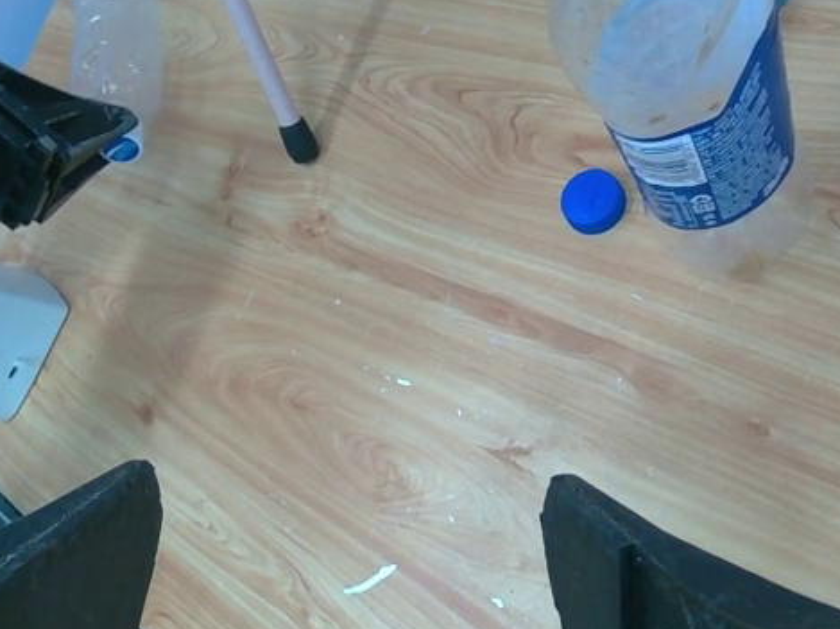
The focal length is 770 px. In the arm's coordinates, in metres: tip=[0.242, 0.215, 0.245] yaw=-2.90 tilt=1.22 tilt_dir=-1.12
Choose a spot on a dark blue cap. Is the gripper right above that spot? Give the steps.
Dark blue cap: at (595, 190)
Going straight down, the gripper lands at: (628, 553)
Offset right in the picture ≈ 0.004 m
Offset up in the picture ≈ 0.171 m
Picture right, in the arm's axes = (cos(yaw), sin(yaw)) = (cos(-2.90), sin(-2.90)) = (-0.971, -0.239)
Picture up, in the arm's axes = (-sin(yaw), cos(yaw)) = (0.239, -0.971)
Move = offset right * picture right + offset up * picture up = 0.004 * (-0.971, -0.239) + 0.171 * (0.239, -0.971) = (0.037, -0.167) m
Target = tip + move = (0.242, 0.215) + (0.037, -0.167) = (0.279, 0.048) m
Distance to move = sqrt(0.037^2 + (-0.167)^2) = 0.171 m
Lined up (within 0.02 m)? 0.171 >= 0.02, so no
